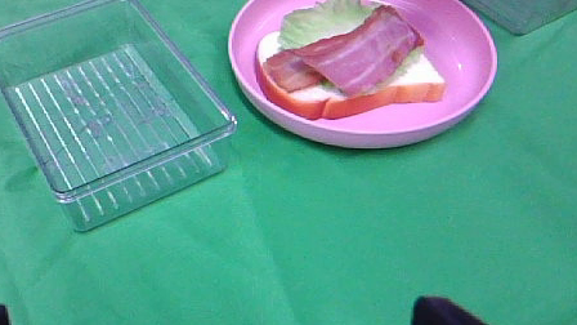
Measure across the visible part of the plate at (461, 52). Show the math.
Physical size ≈ 20.7 cm
Edge pixels: (229, 57), (496, 57)
Size in the image = 496 − 229 = 267 px
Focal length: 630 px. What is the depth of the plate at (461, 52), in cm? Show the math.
Distance from the camera = focal length × physical size ÷ size in the image = 630 × 20.7 ÷ 267 = 48.8 cm
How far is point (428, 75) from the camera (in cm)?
49.6
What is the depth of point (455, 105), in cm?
48.9
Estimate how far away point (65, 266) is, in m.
0.42
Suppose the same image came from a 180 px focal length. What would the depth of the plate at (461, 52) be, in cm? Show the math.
Distance from the camera = focal length × physical size ÷ size in the image = 180 × 20.7 ÷ 267 = 14.0 cm
